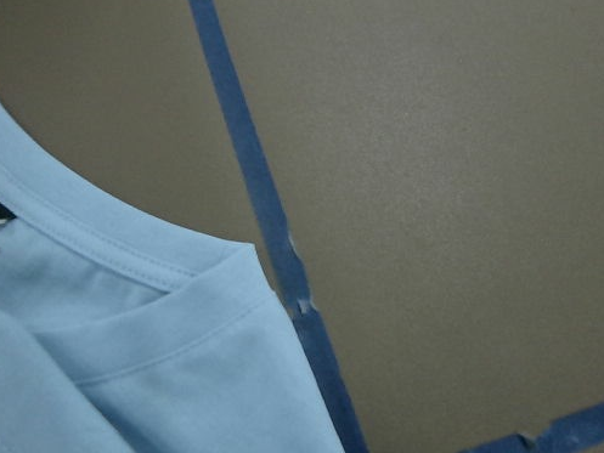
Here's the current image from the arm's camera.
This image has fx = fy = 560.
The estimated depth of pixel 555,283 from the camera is 179 millimeters.
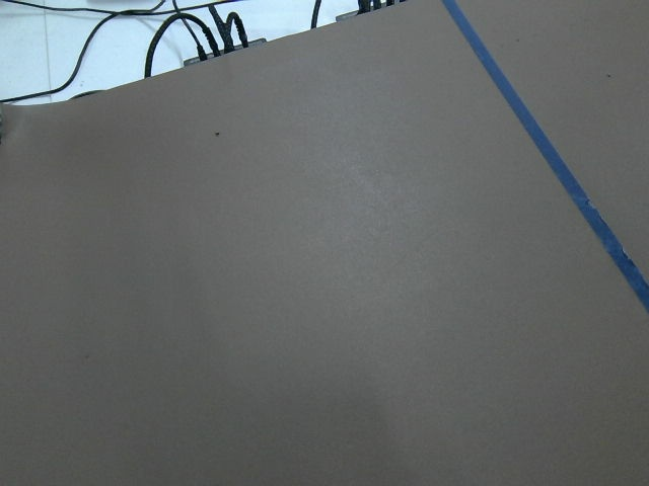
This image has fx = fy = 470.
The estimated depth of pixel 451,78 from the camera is 359 millimeters.
